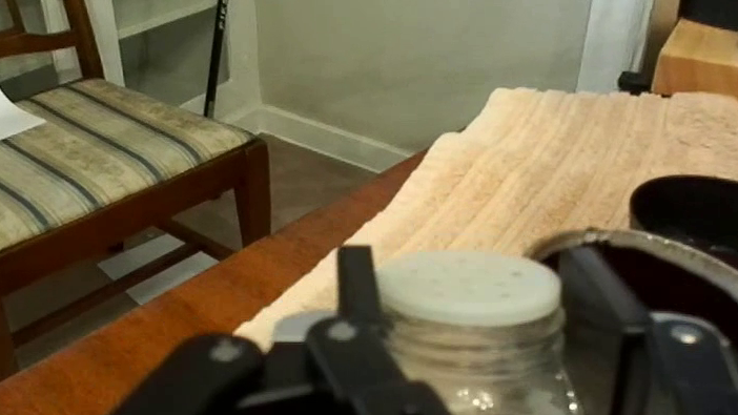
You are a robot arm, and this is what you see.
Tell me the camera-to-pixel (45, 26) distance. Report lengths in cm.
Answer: about 138.8 cm
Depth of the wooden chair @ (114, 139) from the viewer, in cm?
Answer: about 116.1 cm
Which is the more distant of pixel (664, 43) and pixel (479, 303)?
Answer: pixel (664, 43)
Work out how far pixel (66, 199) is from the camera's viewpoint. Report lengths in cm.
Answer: about 101.4 cm
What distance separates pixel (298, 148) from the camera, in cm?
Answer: about 206.8 cm
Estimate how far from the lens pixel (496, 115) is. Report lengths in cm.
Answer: about 49.5 cm
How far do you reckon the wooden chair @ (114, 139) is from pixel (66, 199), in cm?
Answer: about 17.5 cm
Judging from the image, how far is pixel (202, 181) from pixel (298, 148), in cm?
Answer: about 94.2 cm
